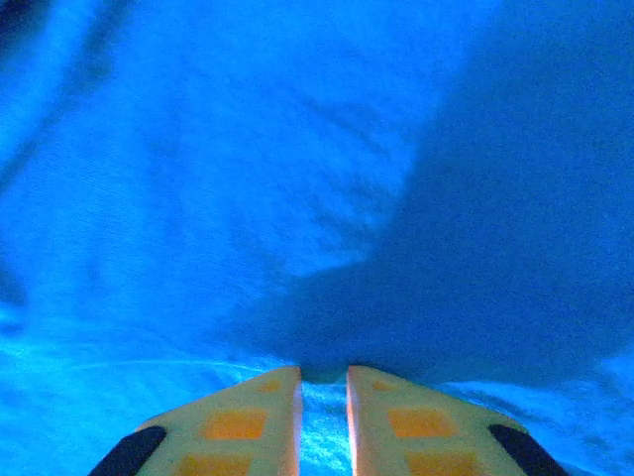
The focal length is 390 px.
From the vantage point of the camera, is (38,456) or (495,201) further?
(38,456)

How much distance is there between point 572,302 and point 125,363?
0.115m

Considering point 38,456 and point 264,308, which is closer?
point 264,308

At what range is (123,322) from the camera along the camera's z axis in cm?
10.7

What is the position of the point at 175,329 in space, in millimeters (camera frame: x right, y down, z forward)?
(-39, 24, 104)

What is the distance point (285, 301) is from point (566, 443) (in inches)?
2.87

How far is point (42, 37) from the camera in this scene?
0.099 metres

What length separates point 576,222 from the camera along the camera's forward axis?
0.268 ft

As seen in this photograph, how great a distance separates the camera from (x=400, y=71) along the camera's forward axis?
0.084 m

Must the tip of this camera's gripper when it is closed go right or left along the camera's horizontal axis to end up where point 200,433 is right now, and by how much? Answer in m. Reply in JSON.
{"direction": "left", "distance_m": 0.021}

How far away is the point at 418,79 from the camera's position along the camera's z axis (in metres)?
0.083

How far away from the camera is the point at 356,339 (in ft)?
0.313

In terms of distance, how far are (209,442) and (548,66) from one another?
0.309ft

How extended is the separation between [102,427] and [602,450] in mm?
133

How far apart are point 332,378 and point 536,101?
0.078 meters

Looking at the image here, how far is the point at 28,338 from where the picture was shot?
0.114 meters

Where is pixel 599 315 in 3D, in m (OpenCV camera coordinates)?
(0.061, 0.016, 0.083)

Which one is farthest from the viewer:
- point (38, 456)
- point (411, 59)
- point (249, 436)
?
point (38, 456)

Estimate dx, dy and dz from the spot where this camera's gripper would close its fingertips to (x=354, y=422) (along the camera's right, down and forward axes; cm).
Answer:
(0.6, 0.2, -1.4)

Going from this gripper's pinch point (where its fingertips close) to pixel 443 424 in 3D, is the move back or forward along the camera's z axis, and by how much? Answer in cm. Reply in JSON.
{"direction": "back", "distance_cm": 2.7}

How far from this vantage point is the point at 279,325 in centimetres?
9.8

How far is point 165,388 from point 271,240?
0.054 m

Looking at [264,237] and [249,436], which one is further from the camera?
[264,237]

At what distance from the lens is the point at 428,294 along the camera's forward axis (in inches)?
3.56

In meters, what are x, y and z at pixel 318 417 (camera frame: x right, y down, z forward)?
(0.000, 0.046, 0.101)

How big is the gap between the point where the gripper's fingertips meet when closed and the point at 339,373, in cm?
0.6

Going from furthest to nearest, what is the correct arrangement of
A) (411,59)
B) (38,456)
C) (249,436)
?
(38,456), (411,59), (249,436)
